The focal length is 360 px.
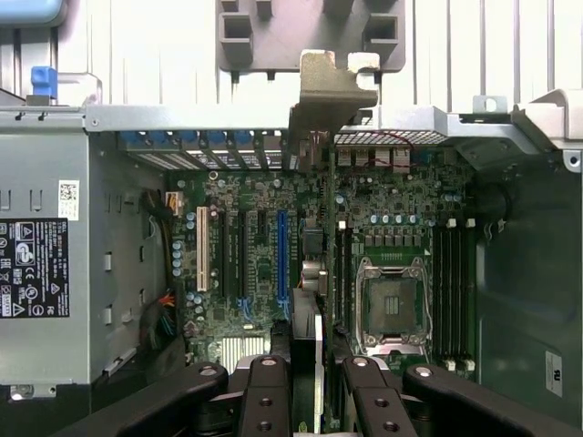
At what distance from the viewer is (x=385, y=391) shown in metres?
0.091

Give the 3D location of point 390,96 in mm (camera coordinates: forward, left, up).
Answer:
(399, -111, 141)

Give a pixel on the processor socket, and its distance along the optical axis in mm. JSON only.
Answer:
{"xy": [393, 306], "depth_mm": 376}

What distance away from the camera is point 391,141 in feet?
1.086

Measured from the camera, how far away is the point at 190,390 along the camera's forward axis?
0.091 metres

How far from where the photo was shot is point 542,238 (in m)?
0.278

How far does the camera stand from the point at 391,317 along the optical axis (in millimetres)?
376

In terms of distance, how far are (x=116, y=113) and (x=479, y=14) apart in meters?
0.409

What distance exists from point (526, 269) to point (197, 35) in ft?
1.326

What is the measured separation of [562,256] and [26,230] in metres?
0.366

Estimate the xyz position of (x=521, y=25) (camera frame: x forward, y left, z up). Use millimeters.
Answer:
(406, -264, 227)

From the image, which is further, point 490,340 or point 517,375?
point 490,340

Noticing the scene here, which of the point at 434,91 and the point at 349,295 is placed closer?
the point at 349,295

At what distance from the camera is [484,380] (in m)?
0.367

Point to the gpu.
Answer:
[308,309]

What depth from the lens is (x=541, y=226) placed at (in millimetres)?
279

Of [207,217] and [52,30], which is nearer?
[207,217]

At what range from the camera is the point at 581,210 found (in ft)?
0.768

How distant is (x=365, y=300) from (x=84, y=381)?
25.9 centimetres
